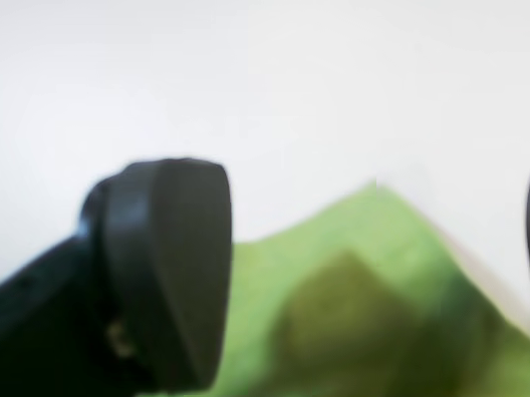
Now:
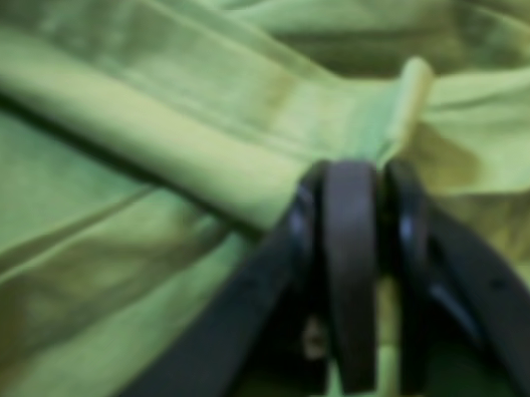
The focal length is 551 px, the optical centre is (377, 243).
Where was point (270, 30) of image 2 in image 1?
out of view
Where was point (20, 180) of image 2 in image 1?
out of view
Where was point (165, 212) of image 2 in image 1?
out of view
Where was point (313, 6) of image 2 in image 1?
out of view
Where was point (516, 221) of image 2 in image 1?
out of view
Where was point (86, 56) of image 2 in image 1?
out of view
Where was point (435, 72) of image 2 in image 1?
out of view
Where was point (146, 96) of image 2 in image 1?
out of view
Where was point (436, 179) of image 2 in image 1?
out of view
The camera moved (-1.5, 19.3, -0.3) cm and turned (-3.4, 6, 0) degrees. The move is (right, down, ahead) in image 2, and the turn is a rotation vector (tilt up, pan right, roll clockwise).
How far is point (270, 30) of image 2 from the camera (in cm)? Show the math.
Match in image 1: out of view, so can't triangulate
Depth ≈ 13.1 cm
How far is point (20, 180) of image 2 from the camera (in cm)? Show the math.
Match in image 1: out of view, so can't triangulate
Depth ≈ 13.2 cm
